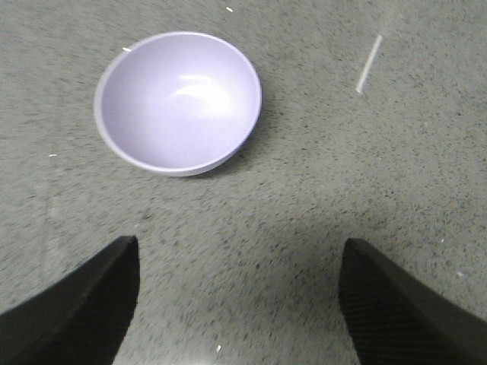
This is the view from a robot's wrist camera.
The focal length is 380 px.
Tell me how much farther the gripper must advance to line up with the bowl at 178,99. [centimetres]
26.0 cm
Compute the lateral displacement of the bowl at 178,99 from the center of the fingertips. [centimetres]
Left by 6.1 cm
